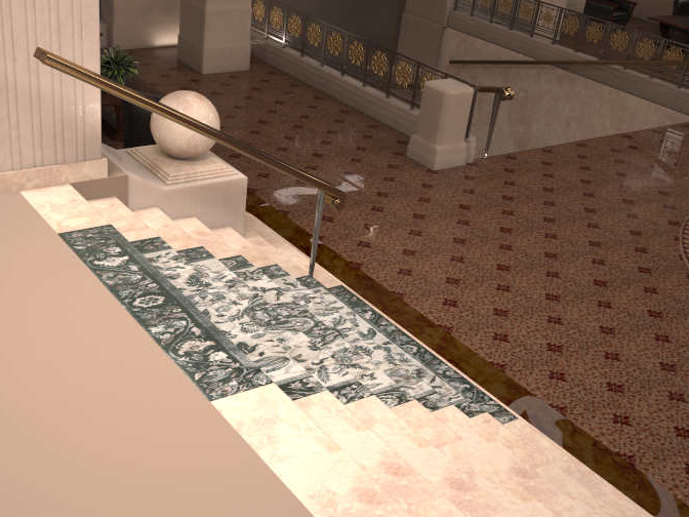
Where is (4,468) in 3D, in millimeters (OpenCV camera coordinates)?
(-1291, 795, 3304)

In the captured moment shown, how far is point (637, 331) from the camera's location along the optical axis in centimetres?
691

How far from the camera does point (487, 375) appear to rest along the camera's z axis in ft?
20.0

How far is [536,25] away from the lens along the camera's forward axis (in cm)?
1493

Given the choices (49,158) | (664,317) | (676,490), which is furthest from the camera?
(664,317)

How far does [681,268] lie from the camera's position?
26.3 ft

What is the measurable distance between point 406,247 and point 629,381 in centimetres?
223

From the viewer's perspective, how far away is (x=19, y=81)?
529 cm

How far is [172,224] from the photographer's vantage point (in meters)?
5.99

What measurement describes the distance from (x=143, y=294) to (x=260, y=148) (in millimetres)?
5062

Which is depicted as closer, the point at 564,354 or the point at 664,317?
the point at 564,354

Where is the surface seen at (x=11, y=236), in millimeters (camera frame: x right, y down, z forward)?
(-1873, -127, 4986)

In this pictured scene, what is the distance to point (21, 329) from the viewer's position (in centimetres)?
416

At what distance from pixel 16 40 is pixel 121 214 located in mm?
1210

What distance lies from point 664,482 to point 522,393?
1.04 meters

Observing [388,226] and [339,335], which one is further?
[388,226]

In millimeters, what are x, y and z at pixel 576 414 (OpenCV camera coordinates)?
(1474, 1000, 5828)

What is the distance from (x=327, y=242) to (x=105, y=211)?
7.76 feet

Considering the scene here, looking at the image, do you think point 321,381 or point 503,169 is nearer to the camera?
point 321,381

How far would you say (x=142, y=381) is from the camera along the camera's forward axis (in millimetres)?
3918

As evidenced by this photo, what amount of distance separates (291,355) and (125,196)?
1982 millimetres

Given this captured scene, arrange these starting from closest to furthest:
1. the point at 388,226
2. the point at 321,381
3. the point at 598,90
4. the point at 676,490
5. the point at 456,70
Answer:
the point at 321,381 → the point at 676,490 → the point at 388,226 → the point at 598,90 → the point at 456,70

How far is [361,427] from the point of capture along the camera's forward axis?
13.3ft
